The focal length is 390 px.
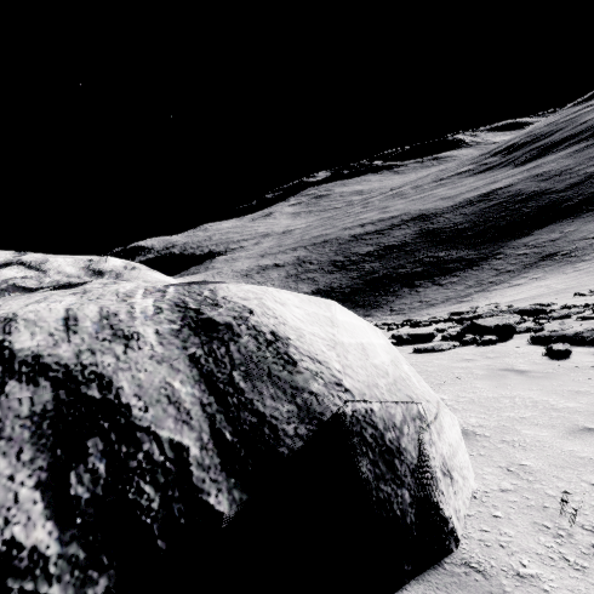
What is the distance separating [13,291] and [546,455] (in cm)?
658

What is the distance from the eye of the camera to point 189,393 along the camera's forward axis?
8.06 ft

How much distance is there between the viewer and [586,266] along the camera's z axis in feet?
131

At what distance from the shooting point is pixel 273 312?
10.9 feet

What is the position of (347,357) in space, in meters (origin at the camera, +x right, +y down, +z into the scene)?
(0.41, 0.50, 3.23)

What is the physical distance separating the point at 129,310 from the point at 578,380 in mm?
6524

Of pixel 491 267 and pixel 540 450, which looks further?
pixel 491 267

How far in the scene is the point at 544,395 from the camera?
550 cm

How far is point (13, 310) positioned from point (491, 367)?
7555mm

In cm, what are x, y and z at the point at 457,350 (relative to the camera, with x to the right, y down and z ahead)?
(390, 134, 957)

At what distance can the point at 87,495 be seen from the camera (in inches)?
76.8

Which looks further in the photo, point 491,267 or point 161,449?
point 491,267

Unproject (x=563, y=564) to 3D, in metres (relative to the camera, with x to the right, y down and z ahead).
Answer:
(1.70, 1.71, 2.51)

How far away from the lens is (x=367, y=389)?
2997 mm

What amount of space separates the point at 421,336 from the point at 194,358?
10.3 meters

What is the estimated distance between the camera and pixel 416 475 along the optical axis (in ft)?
9.40

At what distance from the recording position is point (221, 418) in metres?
2.45

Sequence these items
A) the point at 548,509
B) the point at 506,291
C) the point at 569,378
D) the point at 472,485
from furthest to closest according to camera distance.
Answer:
1. the point at 506,291
2. the point at 569,378
3. the point at 472,485
4. the point at 548,509

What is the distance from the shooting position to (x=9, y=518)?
178cm

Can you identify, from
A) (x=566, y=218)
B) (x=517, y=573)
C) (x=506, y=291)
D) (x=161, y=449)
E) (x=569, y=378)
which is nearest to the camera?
(x=161, y=449)

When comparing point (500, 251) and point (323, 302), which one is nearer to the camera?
point (323, 302)

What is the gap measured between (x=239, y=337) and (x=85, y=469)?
4.14ft

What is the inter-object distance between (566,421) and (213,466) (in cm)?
428
